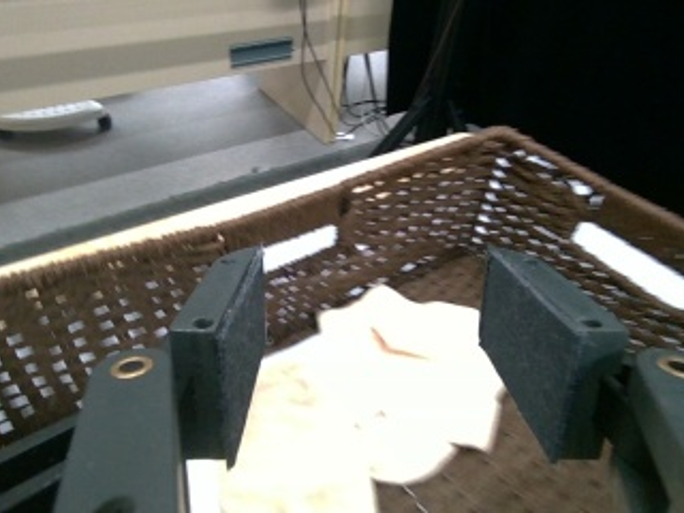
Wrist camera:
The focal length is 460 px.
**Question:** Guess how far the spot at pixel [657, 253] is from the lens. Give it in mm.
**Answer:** 291 millimetres

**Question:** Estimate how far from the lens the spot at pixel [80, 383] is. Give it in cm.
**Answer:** 25.8 centimetres

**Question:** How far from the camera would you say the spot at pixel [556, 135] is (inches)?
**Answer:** 56.7 inches

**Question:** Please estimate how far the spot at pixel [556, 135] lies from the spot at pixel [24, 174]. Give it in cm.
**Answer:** 173.1 centimetres

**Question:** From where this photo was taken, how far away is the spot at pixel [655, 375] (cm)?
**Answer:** 6.4 centimetres

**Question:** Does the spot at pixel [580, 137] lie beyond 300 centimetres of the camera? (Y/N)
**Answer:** N

